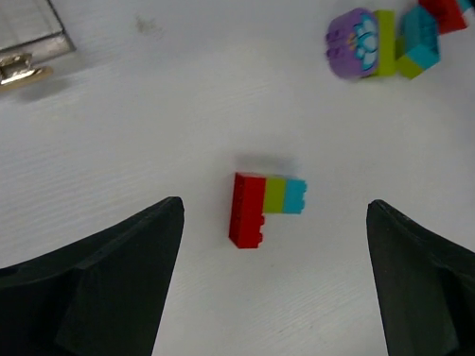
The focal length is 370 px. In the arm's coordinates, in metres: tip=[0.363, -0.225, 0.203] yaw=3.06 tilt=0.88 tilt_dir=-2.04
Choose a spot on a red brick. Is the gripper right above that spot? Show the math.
Red brick: at (441, 3)
Going straight down, the gripper lands at: (188, 166)
Error right in the image ≈ 0.257 m
Error up in the image ≈ 0.168 m
Image right, in the arm's axes = (cos(yaw), sin(yaw)) = (cos(3.06), sin(3.06)) = (-0.997, 0.082)
Image up, in the arm's axes = (-sin(yaw), cos(yaw)) = (-0.082, -0.997)
Move = error right × image right + error up × image up = 0.257 × (-0.997, 0.082) + 0.168 × (-0.082, -0.997) = (-0.270, -0.146) m
Goal = tip + move = (0.363, -0.225) + (-0.270, -0.146) = (0.093, -0.371) m
Length of the move = √((-0.270)² + (-0.146)²) = 0.307 m
Lined up (within 0.02 m)? 0.307 ≥ 0.02, so no
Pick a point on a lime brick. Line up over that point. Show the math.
Lime brick: at (384, 41)
Going straight down, the gripper lands at: (188, 166)
Error right in the image ≈ 0.179 m
Error up in the image ≈ 0.118 m
Image right, in the arm's axes = (cos(yaw), sin(yaw)) = (cos(3.06), sin(3.06)) = (-0.997, 0.082)
Image up, in the arm's axes = (-sin(yaw), cos(yaw)) = (-0.082, -0.997)
Move = error right × image right + error up × image up = 0.179 × (-0.997, 0.082) + 0.118 × (-0.082, -0.997) = (-0.188, -0.103) m
Goal = tip + move = (0.363, -0.225) + (-0.188, -0.103) = (0.175, -0.328) m
Length of the move = √((-0.188)² + (-0.103)²) = 0.214 m
Already lined up (within 0.02 m)? 0.214 ≥ 0.02, so no
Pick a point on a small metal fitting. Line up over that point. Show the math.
Small metal fitting: at (10, 75)
Going straight down, the gripper lands at: (188, 166)
Error right in the image ≈ -0.118 m
Error up in the image ≈ 0.065 m
Image right, in the arm's axes = (cos(yaw), sin(yaw)) = (cos(3.06), sin(3.06)) = (-0.997, 0.082)
Image up, in the arm's axes = (-sin(yaw), cos(yaw)) = (-0.082, -0.997)
Move = error right × image right + error up × image up = -0.118 × (-0.997, 0.082) + 0.065 × (-0.082, -0.997) = (0.112, -0.074) m
Goal = tip + move = (0.363, -0.225) + (0.112, -0.074) = (0.475, -0.299) m
Length of the move = √(0.112² + (-0.074)²) = 0.134 m
Already lined up (within 0.02 m)? 0.134 ≥ 0.02, so no
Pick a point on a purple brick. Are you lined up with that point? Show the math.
Purple brick: at (351, 43)
Going straight down, the gripper lands at: (188, 166)
Error right in the image ≈ 0.141 m
Error up in the image ≈ 0.111 m
Image right, in the arm's axes = (cos(yaw), sin(yaw)) = (cos(3.06), sin(3.06)) = (-0.997, 0.082)
Image up, in the arm's axes = (-sin(yaw), cos(yaw)) = (-0.082, -0.997)
Move = error right × image right + error up × image up = 0.141 × (-0.997, 0.082) + 0.111 × (-0.082, -0.997) = (-0.150, -0.099) m
Goal = tip + move = (0.363, -0.225) + (-0.150, -0.099) = (0.213, -0.324) m
Length of the move = √((-0.150)² + (-0.099)²) = 0.180 m
Lined up (within 0.02 m)? 0.180 ≥ 0.02, so no
